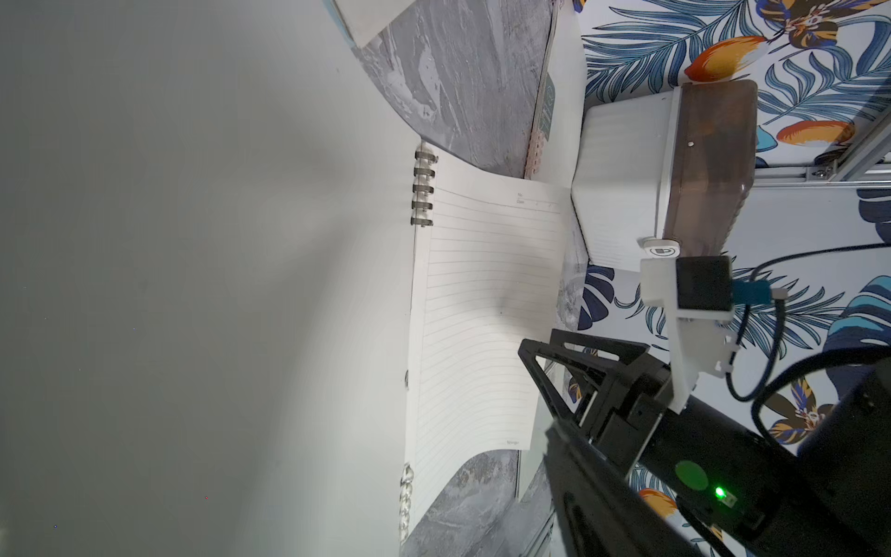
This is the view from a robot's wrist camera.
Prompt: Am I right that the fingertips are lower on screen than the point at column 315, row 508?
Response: No.

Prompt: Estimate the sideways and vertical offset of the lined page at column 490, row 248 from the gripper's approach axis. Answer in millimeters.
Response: To line the gripper up with the lined page at column 490, row 248 in its own frame, it should move 47 millimeters to the right and 29 millimeters down.

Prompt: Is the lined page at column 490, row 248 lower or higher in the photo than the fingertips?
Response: In the photo, the lined page at column 490, row 248 appears higher than the fingertips.

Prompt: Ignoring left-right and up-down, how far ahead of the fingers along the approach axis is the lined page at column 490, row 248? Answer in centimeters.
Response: Looks like 19.9 centimeters.

